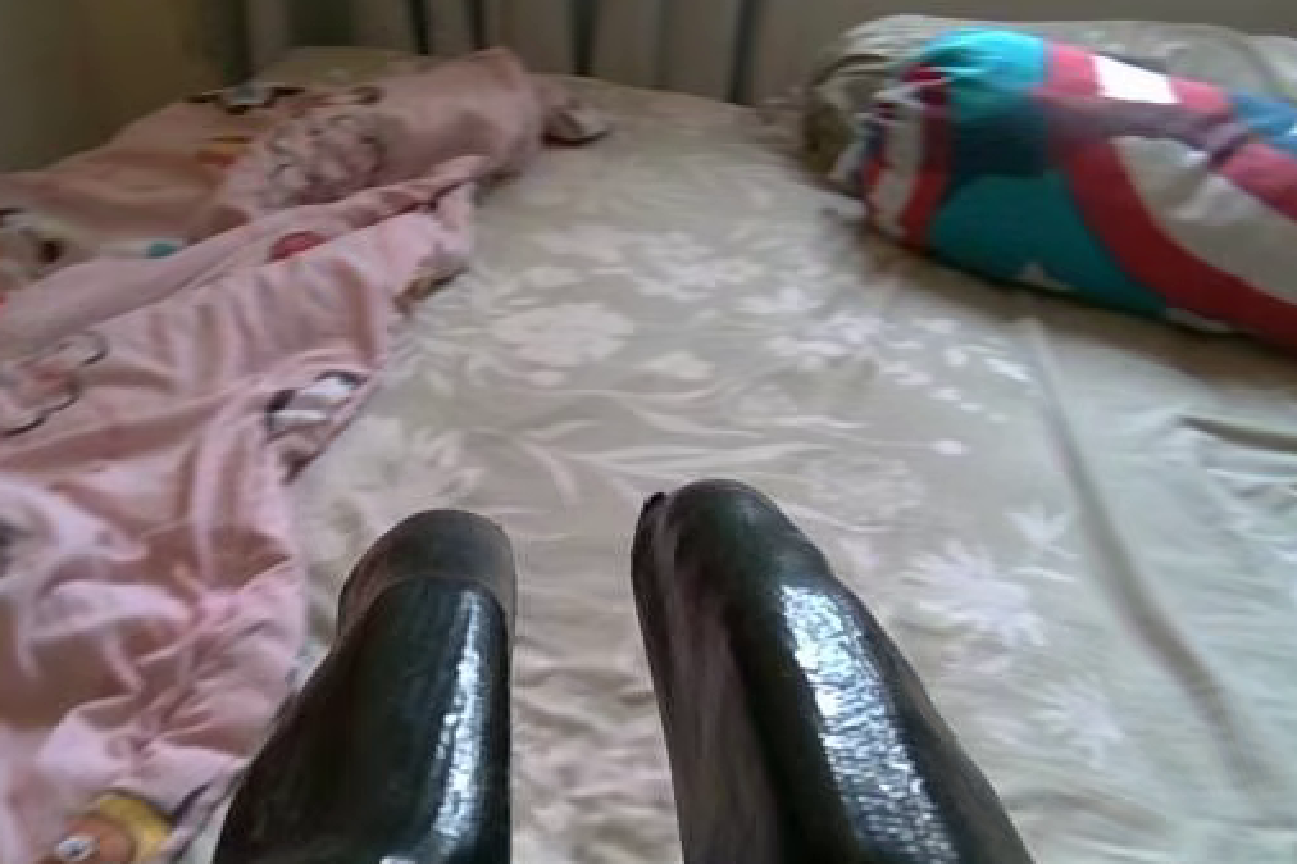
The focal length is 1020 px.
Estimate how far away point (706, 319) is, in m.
0.89
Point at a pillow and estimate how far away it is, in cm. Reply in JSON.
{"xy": [1021, 157], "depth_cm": 91.5}
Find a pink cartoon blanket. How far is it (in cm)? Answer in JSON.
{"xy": [29, 414], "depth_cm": 64.0}
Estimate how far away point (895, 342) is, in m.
0.89
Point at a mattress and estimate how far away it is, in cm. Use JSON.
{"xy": [1100, 519], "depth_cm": 70.8}
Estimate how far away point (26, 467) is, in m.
0.60
